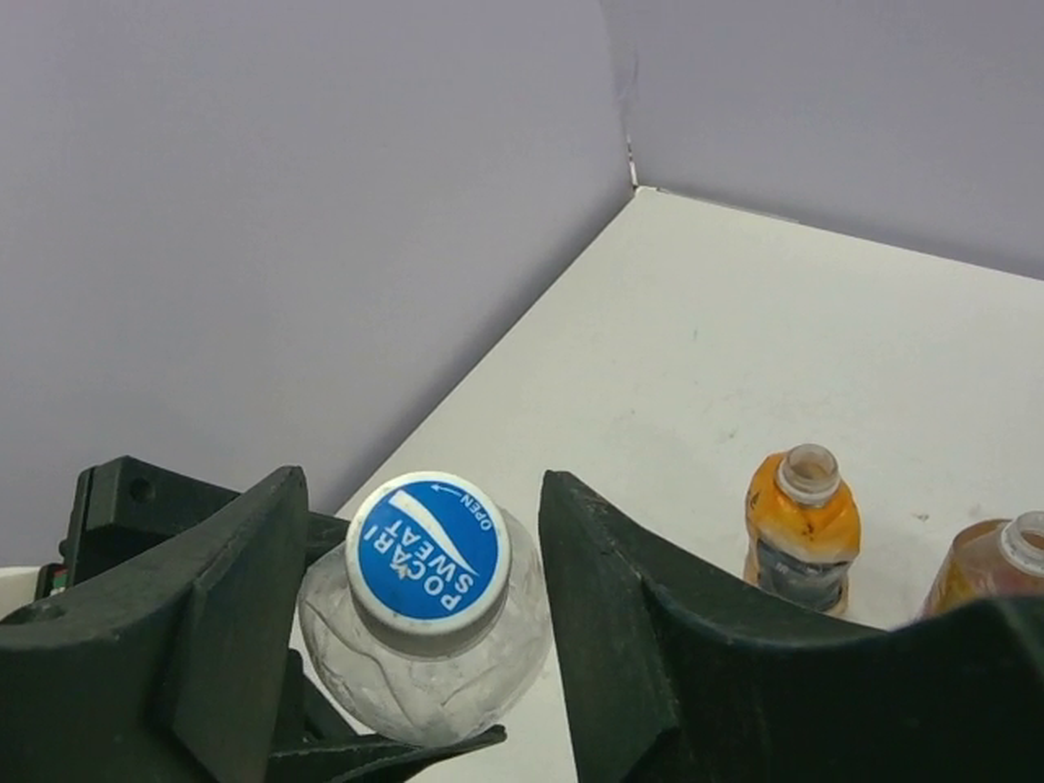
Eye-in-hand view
A pointer held at the orange bottle at column 803, row 513 should indicate the blue cap at column 428, row 553. Which way in the image does it aim horizontally, right or left?
(A) left
(B) right
(A)
Which side of the orange bottle at column 803, row 513 would I tap, right or left as seen in the image, to move it farther from the blue cap at column 428, row 553?
(A) right
(B) left
(B)
